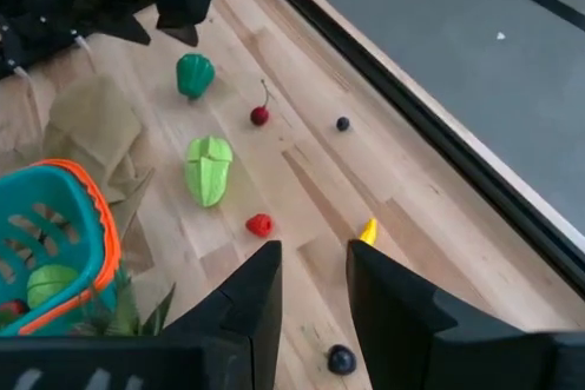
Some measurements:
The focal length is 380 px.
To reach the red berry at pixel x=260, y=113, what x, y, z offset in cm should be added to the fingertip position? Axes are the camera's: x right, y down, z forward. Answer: (-3.7, -11.1, 35.1)
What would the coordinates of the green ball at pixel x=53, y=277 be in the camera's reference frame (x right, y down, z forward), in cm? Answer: (-22.2, 8.4, 36.9)
